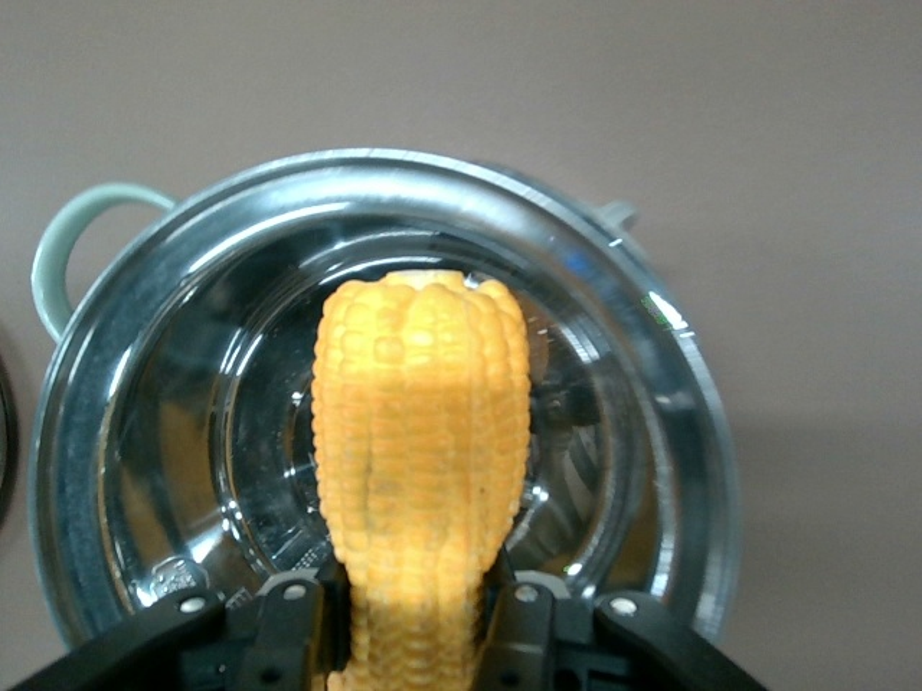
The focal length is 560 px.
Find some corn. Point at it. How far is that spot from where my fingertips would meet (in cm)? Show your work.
Where the fingertips would meet: at (427, 550), depth ≈ 16.4 cm
Corn: at (421, 431), depth ≈ 11.7 cm
Forward = object depth − fingertip depth = 11.7 − 16.4 = -4.7 cm
Right of the fingertips ≈ 0.2 cm
Down from the fingertips ≈ -4.2 cm
Total distance = √(forward² + right² + down²) = √((-4.7)² + 0.2² + (-4.2)²) = 6.3 cm
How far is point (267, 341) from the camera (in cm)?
24.2
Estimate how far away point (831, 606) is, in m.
0.295
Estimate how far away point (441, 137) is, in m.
0.310
